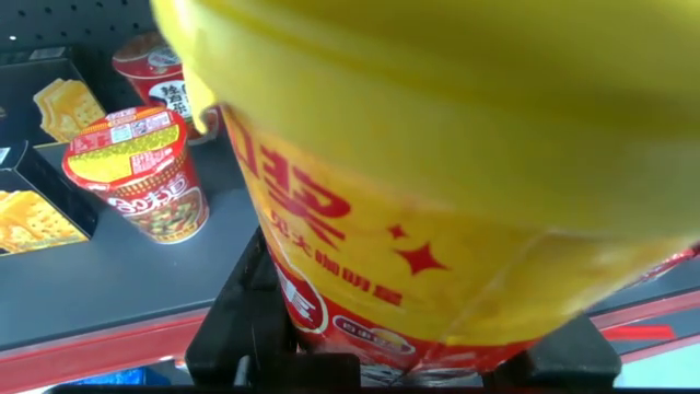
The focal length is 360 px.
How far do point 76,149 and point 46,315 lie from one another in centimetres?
14.7

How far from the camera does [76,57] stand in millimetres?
373

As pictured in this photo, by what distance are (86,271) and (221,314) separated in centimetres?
33.5

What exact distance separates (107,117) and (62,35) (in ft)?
0.529

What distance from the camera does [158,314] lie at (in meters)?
0.306

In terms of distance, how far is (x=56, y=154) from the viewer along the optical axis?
40.9 cm

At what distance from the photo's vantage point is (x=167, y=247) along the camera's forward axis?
34.2 centimetres

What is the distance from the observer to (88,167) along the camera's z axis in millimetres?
264

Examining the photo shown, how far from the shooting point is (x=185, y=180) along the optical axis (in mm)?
299

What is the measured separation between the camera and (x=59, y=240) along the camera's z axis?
33.7 centimetres

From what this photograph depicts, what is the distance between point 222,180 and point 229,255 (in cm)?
9.7

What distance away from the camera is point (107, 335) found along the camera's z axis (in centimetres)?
29.3

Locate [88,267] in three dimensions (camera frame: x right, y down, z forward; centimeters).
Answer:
(-24.3, 6.2, 33.0)

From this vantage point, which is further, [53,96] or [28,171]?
[53,96]

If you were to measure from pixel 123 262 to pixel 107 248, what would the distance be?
0.024 metres

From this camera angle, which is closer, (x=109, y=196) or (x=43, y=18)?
(x=109, y=196)

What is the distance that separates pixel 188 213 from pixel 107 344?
124mm

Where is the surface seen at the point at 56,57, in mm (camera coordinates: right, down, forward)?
(-296, -143, 359)

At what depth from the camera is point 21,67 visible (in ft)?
1.163

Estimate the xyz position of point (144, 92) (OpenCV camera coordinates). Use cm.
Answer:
(-20.3, -10.7, 35.3)
